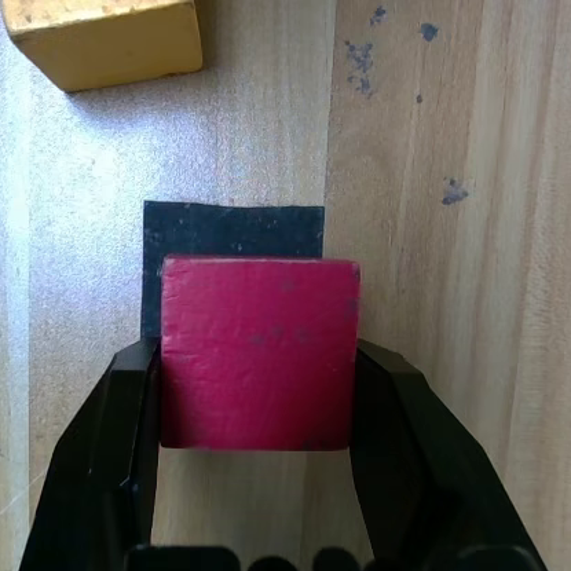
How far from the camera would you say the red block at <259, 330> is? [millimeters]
Approximately 109 millimeters.
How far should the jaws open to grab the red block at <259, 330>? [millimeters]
Around 38 millimeters across.
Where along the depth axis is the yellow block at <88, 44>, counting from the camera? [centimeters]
Approximately 11.9 centimeters.
